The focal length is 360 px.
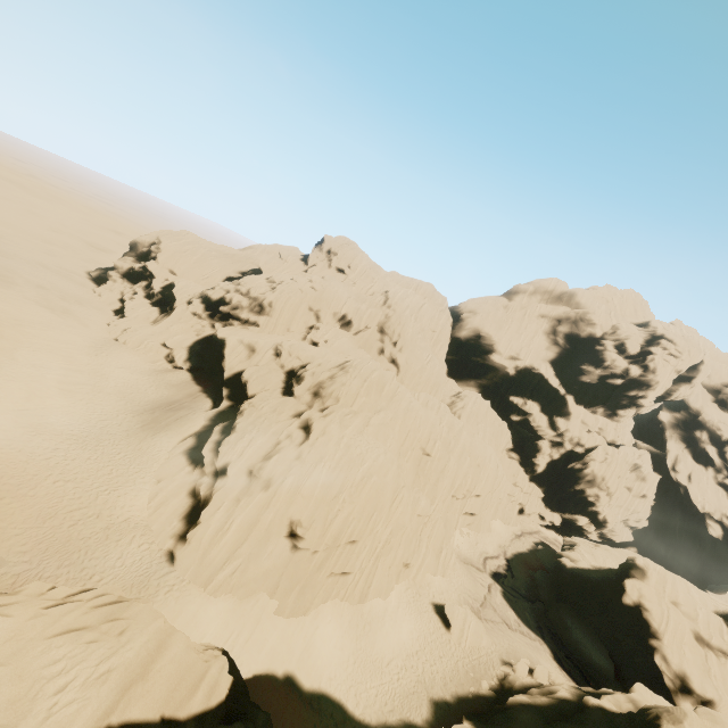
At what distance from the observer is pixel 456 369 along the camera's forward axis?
71750 millimetres

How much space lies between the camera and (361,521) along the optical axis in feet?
86.8

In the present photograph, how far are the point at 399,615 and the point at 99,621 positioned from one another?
26911 mm

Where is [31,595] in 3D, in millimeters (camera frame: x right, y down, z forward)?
(-9034, 6285, 9883)

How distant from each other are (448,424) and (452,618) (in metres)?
20.8

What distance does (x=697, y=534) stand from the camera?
60.7m

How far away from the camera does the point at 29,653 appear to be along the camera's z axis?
807cm

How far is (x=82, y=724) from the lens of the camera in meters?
7.47

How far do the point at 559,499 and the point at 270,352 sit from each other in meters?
54.0

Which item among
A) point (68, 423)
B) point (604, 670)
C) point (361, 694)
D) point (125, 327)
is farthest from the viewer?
point (125, 327)

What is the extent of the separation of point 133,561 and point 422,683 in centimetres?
2167

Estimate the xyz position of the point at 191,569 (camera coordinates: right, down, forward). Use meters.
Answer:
(-10.40, 12.39, 21.97)

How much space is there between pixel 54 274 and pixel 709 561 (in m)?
118

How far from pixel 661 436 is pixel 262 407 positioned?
79370 millimetres

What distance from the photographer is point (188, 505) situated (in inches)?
1024

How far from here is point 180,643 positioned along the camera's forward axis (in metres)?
10.2

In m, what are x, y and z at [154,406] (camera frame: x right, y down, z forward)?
(-20.90, 4.25, 36.25)

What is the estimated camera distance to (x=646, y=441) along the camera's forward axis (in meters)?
74.2

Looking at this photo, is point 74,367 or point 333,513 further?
point 74,367

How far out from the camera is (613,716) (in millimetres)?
22125

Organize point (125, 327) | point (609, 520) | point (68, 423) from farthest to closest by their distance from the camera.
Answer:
1. point (609, 520)
2. point (125, 327)
3. point (68, 423)

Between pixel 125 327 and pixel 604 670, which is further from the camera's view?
pixel 125 327

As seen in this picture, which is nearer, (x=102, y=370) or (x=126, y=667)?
(x=126, y=667)
